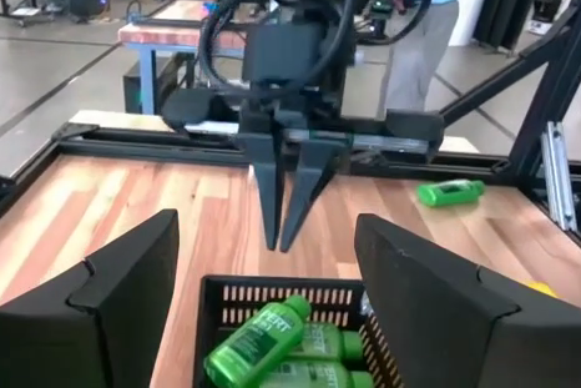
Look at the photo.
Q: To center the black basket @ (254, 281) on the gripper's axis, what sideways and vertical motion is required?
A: 1 cm right and 16 cm down
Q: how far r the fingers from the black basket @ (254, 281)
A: 26 cm
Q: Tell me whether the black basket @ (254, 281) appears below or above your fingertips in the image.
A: below
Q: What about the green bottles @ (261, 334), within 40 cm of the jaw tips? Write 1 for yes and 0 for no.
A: 1
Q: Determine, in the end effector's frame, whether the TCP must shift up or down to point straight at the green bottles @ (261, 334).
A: down
